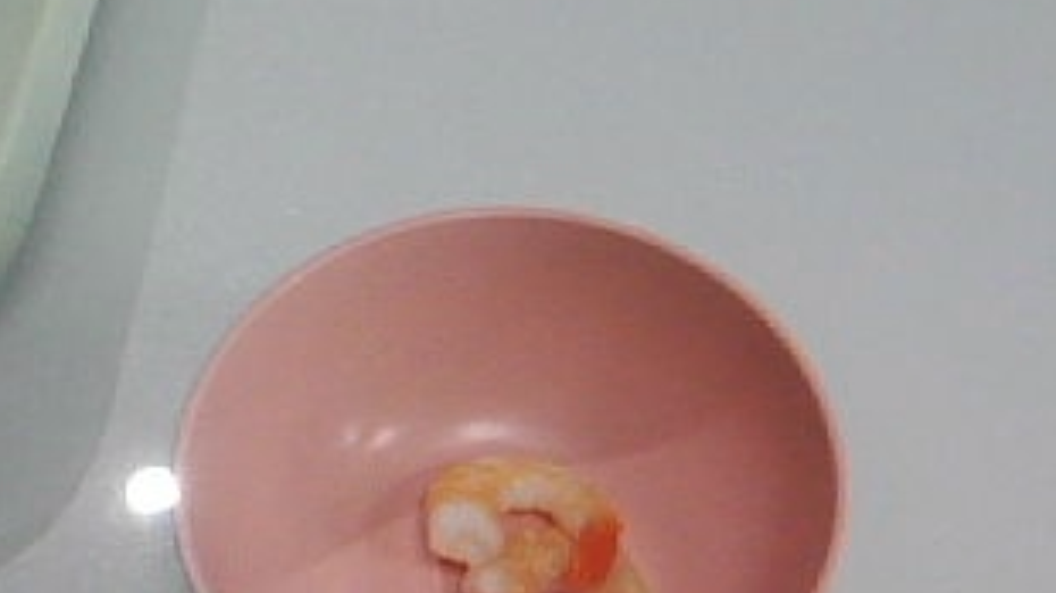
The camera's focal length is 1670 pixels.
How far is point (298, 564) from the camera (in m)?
0.363
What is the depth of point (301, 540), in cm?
36.6
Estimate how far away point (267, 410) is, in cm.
35.8
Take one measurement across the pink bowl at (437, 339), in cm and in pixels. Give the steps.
True size: about 13.1 cm
Edge pixels: (185, 495), (843, 495)
Size in the image = 843 - 185 = 658 px
